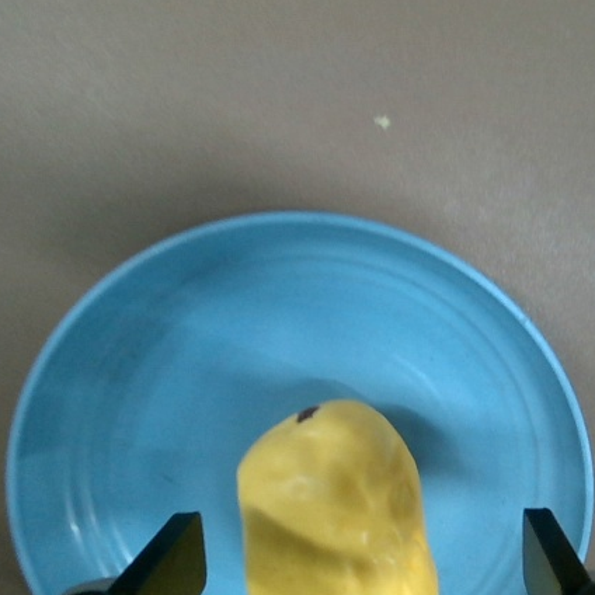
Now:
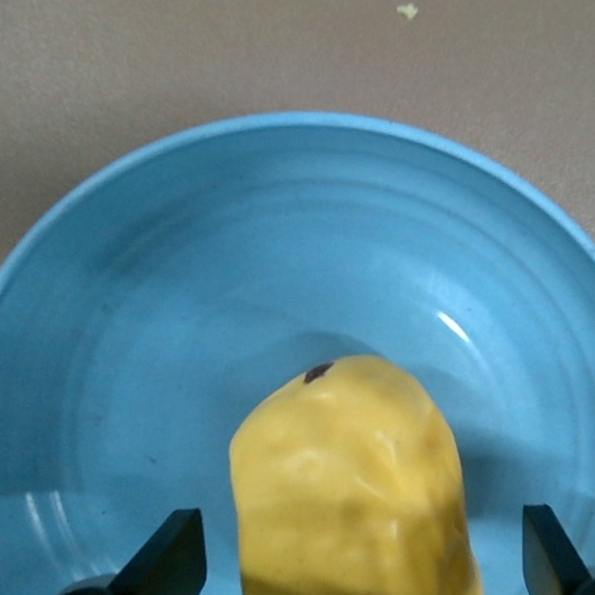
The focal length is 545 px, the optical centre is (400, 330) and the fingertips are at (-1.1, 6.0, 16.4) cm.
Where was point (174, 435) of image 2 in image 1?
[188, 458]
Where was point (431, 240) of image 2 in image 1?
[401, 304]
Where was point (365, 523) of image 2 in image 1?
[343, 532]
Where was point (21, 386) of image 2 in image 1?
[65, 421]
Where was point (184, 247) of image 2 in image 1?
[199, 308]
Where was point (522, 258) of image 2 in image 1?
[473, 321]
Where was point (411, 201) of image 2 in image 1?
[385, 274]
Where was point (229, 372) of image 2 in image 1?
[234, 406]
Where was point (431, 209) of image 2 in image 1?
[401, 281]
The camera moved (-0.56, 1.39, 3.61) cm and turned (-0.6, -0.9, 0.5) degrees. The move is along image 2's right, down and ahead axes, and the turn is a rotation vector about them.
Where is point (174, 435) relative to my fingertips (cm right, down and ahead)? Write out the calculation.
Same point in image 1: (188, 458)
Lens distortion: small
With the camera's turn undone = (188, 458) rotated by (0.6, 0.9, -0.5) degrees = (199, 453)
Disparity in x = 199 - 174 = 25 px
Pixels from centre = 199 - 400 = -201 px
Depth = (focal length * move right - pixels from centre * move ahead) / disparity = (545 * (-0.56) - (-201) * 3.61) / 25 = (-305.2 - (-725.61)) / 25 = 420.41 / 25 = 16.8 cm
Right of the camera = (x - centre x) * depth / focal length = (174 - 400) * 16.8 / 545 = -7.0 cm
Down from the camera = (y - centre y) * depth / focal length = (435 - 330) * 16.8 / 545 = 3.2 cm
From the fingertips = (right, down, depth) - fingertips = (-7.0, 3.2, 16.8) - (-1.1, 6.0, 16.4) = (-5.9, -2.8, 0.4) cm
Would closing now pinch that exact spot? no
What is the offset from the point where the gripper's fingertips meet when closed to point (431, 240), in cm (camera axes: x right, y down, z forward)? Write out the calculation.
Same point in image 1: (401, 304)
Lens distortion: small
With the camera's turn undone = (401, 304) rotated by (0.6, 0.9, -0.5) degrees = (409, 298)
Disparity in y = 298 - 240 = 58 px
Pixels from centre = 298 - 330 = -32 px
Depth = (focal length * move down - pixels from centre * move ahead) / disparity = (545 * 1.39 - (-32) * 3.61) / 58 = (757.55 - (-115.52)) / 58 = 873.07 / 58 = 15.1 cm
Right of the camera = (x - centre x) * depth / focal length = (431 - 400) * 15.1 / 545 = 0.9 cm
Down from the camera = (y - centre y) * depth / focal length = (240 - 330) * 15.1 / 545 = -2.5 cm
From the fingertips = (right, down, depth) - fingertips = (0.9, -2.5, 15.1) - (-1.1, 6.0, 16.4) = (2.0, -8.5, -1.3) cm
Would closing now pinch that exact spot? no
